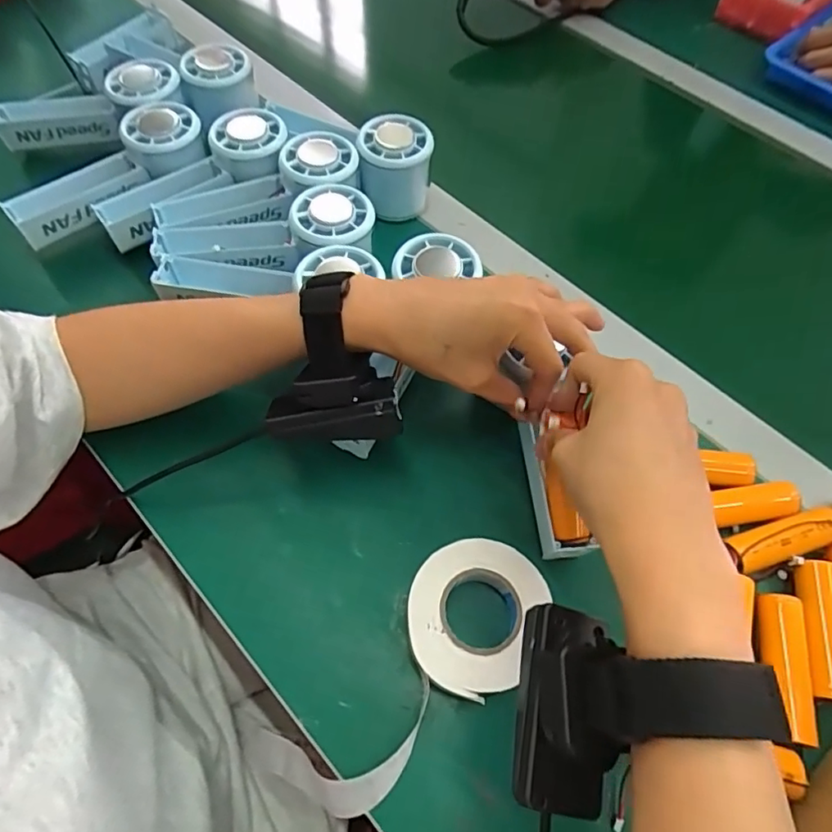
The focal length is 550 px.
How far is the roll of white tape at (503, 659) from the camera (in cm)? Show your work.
Opposite edges: (502, 543), (443, 690)
Real span ≈ 8.6 cm
Span in pixels = sqrt((502 - 443)^2 + (690 - 543)^2) = 158 px
Distance = focal length * real span / span in pixels = 550 * 8.6 / 158 = 29.9 cm
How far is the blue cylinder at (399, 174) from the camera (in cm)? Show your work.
Opposite edges: (394, 114), (394, 222)
Real span ≈ 8.6 cm
Span in pixels = 222 - 114 = 108 px
Distance = focal length * real span / span in pixels = 550 * 8.6 / 108 = 43.8 cm
